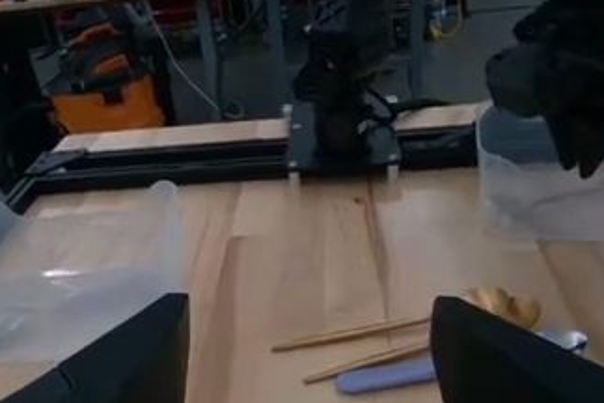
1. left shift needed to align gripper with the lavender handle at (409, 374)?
no
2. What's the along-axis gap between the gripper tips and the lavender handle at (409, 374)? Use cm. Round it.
25 centimetres
